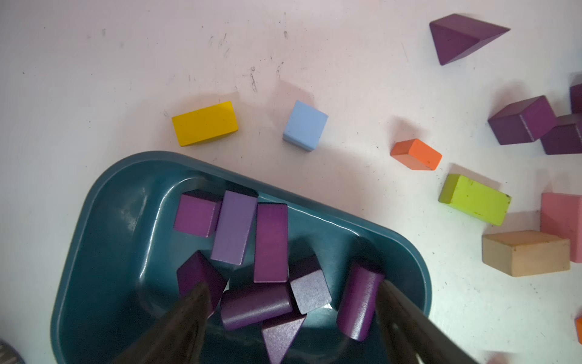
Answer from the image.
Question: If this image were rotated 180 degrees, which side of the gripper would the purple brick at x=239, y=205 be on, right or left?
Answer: Right

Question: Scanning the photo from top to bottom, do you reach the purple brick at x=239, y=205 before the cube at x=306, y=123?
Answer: No

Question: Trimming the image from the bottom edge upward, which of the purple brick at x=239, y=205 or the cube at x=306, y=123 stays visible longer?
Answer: The cube

